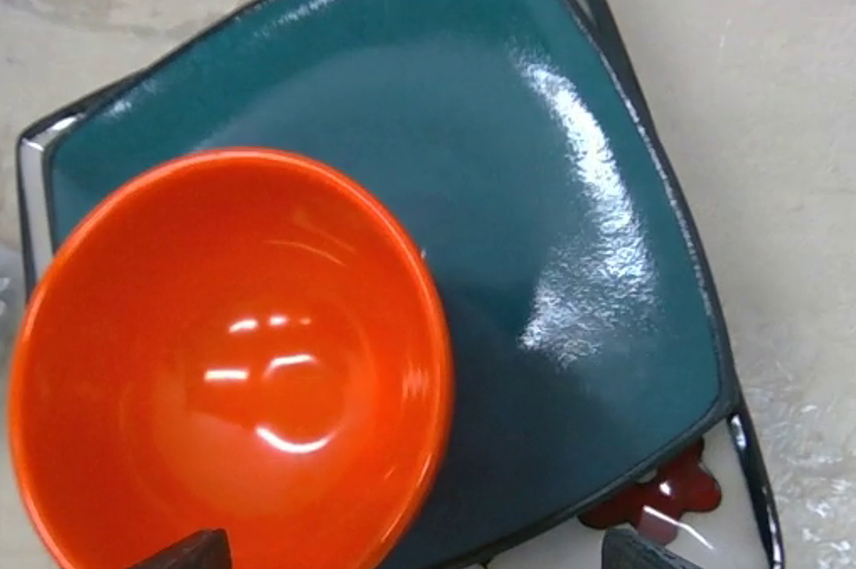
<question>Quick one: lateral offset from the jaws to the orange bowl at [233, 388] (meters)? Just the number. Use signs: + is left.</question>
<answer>+0.047</answer>
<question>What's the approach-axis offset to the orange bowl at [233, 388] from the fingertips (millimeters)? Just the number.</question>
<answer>56</answer>
